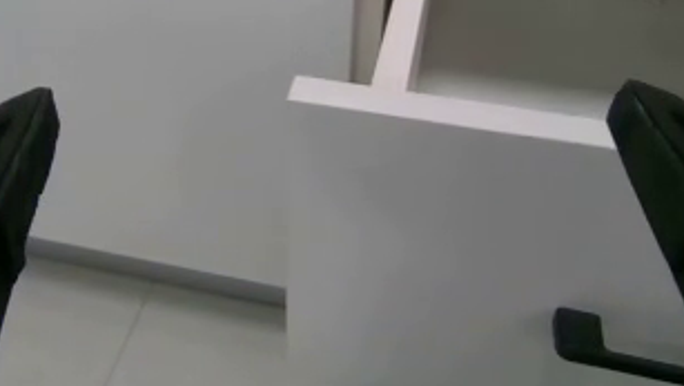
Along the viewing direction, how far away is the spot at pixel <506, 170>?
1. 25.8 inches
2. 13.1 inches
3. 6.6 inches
2
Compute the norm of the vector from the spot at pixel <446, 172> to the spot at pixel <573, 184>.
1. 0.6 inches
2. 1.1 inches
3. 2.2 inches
3
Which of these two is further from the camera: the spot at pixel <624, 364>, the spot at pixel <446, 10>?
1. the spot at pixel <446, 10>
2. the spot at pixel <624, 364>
1
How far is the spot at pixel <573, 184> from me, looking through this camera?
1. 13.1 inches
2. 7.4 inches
1
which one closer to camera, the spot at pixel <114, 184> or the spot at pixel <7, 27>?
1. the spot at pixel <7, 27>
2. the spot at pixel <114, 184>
1
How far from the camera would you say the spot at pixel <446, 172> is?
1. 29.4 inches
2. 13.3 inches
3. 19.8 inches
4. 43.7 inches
2
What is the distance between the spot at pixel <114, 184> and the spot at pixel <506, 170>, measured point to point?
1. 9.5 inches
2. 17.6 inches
2
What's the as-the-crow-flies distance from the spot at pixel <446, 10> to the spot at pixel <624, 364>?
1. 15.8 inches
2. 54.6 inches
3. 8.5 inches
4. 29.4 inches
1
